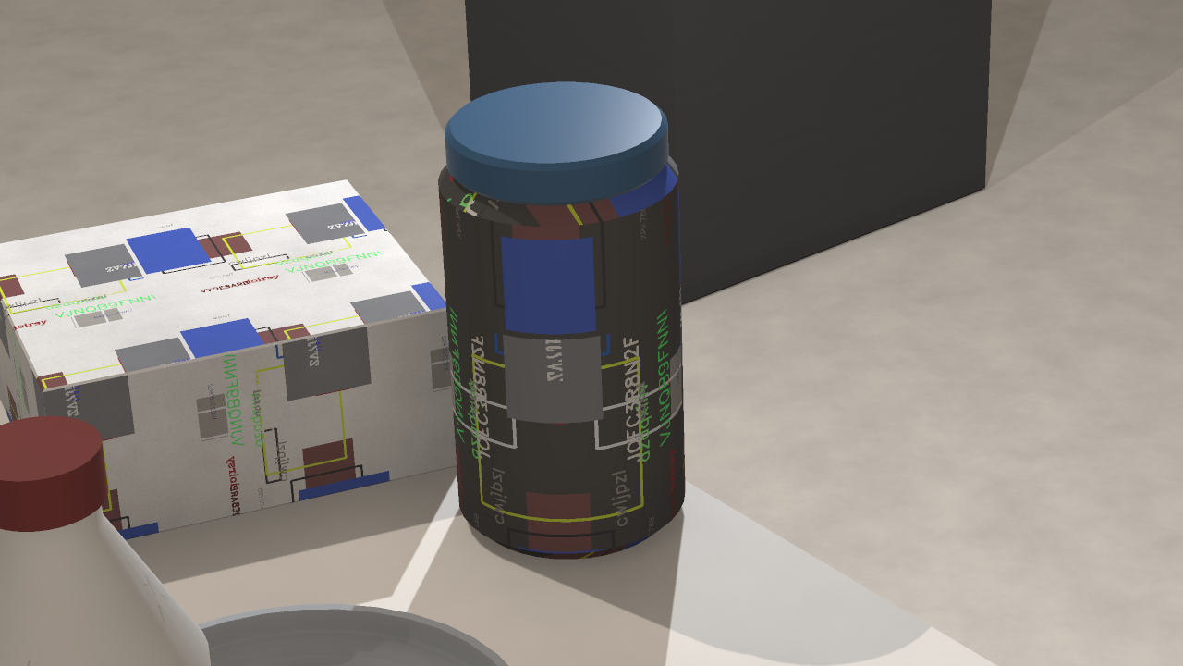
the surface at (x=382, y=56) / the box seen at (x=232, y=353) distance:
2.30 m.
the jar seen at (x=564, y=317) distance to camera:
0.87 m.
camera proximity the box seen at (x=232, y=353) vs the surface at (x=854, y=265):
The box seen at (x=232, y=353).
depth at the surface at (x=438, y=647):
0.82 m.
camera range to the surface at (x=654, y=402):
0.90 m.
point-to-point distance the surface at (x=654, y=402)–the surface at (x=854, y=265):
1.76 m.
the jar seen at (x=564, y=317) to the surface at (x=438, y=647) dist:
0.12 m.
